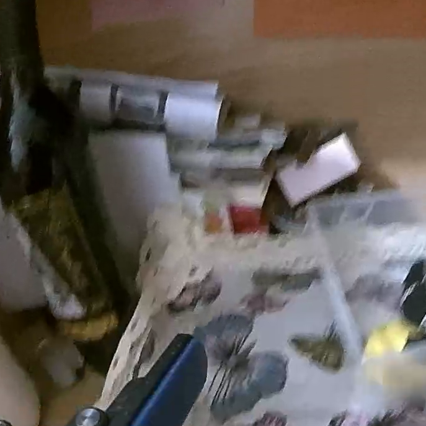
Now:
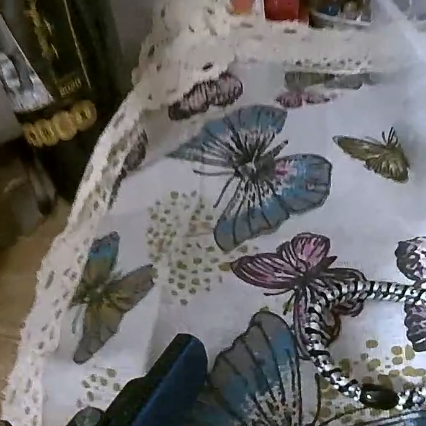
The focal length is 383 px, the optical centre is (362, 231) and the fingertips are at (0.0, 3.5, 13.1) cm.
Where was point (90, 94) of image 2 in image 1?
[112, 306]
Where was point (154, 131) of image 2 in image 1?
[159, 327]
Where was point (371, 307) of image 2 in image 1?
out of view
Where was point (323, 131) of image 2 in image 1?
[281, 331]
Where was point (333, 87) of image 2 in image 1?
[288, 289]
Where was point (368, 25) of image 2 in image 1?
[313, 232]
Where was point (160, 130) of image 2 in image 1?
[163, 325]
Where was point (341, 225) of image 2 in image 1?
[294, 405]
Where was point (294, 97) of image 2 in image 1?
[259, 301]
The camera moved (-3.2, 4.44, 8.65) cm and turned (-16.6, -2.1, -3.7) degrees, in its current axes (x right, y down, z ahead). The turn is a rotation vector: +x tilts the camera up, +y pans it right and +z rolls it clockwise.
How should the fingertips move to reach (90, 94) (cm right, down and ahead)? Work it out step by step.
Same point in image 1: (112, 306)
Lens distortion: too large to triangulate
Depth by eye ≈ 14.5 cm
Right of the camera ≈ -13.5 cm
Down from the camera ≈ -6.8 cm
Offset = (right, down, depth) - fingertips = (-13.5, -6.8, 14.5) - (0.0, 3.5, 13.1) = (-13.5, -10.3, 1.4) cm
If I closed now, would that point be between the fingertips? no
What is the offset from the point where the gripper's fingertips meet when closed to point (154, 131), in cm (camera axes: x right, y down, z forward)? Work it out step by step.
Same point in image 1: (159, 327)
Lens distortion: too large to triangulate
Depth by eye ≈ 19.4 cm
Right of the camera ≈ -12.1 cm
Down from the camera ≈ -5.8 cm
Offset = (right, down, depth) - fingertips = (-12.1, -5.8, 19.4) - (0.0, 3.5, 13.1) = (-12.1, -9.3, 6.3) cm
If I closed now, would that point be between the fingertips? no
